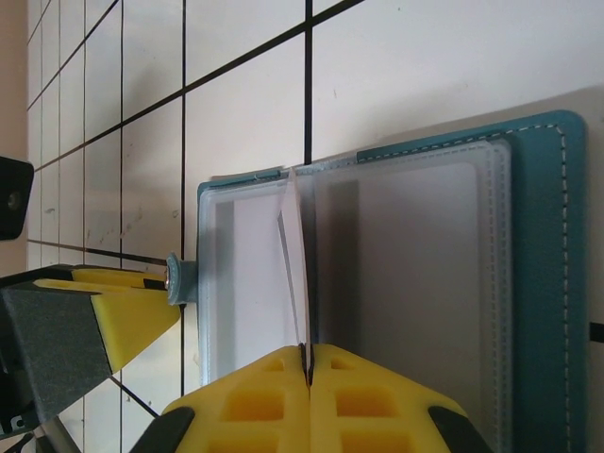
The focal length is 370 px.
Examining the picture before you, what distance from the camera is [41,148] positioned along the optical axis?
19.49 inches

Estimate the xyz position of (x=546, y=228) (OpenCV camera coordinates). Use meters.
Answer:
(0.056, 0.000, 0.084)

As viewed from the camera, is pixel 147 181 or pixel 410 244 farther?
pixel 147 181

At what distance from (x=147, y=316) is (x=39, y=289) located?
46 mm

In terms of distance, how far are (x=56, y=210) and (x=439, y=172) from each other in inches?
18.47

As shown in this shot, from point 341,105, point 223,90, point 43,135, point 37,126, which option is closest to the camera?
point 341,105

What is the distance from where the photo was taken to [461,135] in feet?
0.327

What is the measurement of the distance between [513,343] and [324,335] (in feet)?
0.199

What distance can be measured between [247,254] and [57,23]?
0.456 meters

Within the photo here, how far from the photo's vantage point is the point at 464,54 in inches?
3.92

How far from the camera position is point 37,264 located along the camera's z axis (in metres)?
0.526

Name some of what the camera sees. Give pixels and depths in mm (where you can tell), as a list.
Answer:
- tabletop (245,123): 170 mm
- pale card (293,245)
- card holder (546,283): 84 mm

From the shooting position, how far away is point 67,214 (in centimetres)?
39.9

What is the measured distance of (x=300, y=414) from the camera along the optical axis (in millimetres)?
61

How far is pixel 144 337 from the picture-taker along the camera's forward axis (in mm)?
171

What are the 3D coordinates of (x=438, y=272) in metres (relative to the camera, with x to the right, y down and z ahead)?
(0.038, 0.012, 0.103)

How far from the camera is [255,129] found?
0.165 meters

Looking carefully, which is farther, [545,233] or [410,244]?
[410,244]
